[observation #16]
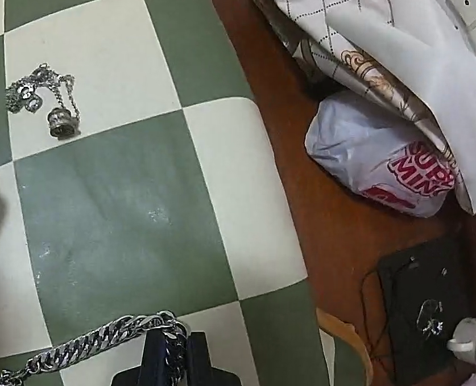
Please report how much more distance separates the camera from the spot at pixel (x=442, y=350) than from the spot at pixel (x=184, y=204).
43.2cm
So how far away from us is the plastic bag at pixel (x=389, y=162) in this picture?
50.3cm
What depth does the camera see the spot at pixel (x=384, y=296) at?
58.2cm
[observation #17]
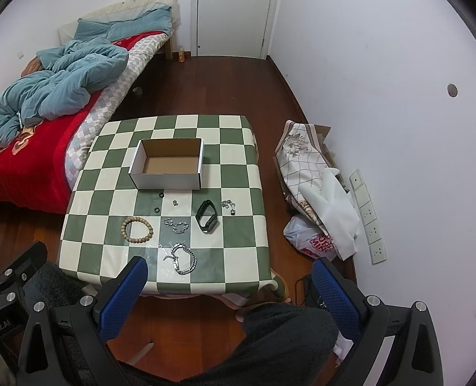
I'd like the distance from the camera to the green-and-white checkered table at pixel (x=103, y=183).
48.4cm
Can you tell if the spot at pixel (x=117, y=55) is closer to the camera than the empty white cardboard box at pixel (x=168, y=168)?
no
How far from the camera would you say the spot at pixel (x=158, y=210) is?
46.6cm
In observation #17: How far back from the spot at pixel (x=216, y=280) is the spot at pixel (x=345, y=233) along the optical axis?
29.9cm
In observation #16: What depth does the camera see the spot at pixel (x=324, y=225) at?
60.6cm
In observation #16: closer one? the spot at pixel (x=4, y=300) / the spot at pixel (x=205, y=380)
the spot at pixel (x=205, y=380)
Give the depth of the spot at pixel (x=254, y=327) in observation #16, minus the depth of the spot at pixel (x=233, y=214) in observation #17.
-35.9cm
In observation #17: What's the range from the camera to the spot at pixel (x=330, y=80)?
96.7cm
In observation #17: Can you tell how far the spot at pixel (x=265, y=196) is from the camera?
105.7cm
